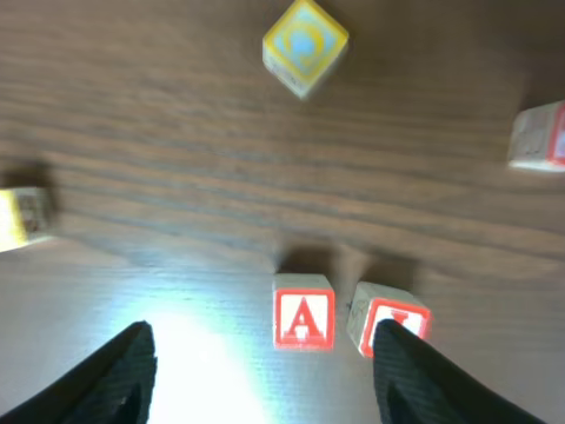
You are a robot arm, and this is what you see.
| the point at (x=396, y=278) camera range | 22.1 cm. |
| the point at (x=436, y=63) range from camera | 21.1 cm. |
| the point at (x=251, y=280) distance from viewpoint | 21.7 cm. |
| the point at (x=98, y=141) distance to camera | 20.6 cm. |
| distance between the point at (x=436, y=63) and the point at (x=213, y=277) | 17.0 cm. |
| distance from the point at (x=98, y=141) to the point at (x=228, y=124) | 7.4 cm. |
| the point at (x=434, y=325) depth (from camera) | 22.5 cm. |
